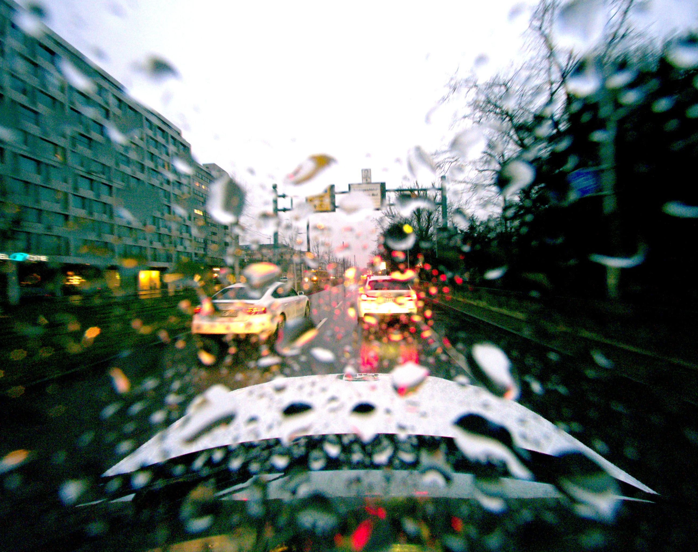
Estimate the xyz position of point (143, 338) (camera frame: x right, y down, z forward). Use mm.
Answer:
(-4808, 1444, 5971)

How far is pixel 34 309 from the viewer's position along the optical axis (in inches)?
538

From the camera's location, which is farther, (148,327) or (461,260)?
(461,260)

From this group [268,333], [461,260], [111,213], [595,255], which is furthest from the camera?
[111,213]

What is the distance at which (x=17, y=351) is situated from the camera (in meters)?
5.46

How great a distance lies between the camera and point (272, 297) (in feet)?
17.1

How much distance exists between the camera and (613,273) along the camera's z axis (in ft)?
18.2

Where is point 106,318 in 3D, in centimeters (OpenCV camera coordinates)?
(-923, 161, 974)

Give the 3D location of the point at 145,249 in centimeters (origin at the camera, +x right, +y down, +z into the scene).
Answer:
(-3555, -424, 4464)

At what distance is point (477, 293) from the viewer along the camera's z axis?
10.7m

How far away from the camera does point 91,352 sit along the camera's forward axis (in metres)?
5.20

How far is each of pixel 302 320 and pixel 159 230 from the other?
53.0 meters

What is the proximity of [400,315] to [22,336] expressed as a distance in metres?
9.87

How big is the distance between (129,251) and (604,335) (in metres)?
54.8

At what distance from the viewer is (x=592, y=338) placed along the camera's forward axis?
17.2ft

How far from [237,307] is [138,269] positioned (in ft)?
175

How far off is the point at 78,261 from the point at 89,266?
4.42m

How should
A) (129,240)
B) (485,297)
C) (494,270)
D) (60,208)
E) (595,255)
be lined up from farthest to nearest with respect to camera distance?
(129,240) → (60,208) → (494,270) → (485,297) → (595,255)

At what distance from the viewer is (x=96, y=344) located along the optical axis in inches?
230

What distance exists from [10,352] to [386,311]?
8.06 metres

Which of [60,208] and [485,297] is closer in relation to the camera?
[485,297]

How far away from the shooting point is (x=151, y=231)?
151 feet
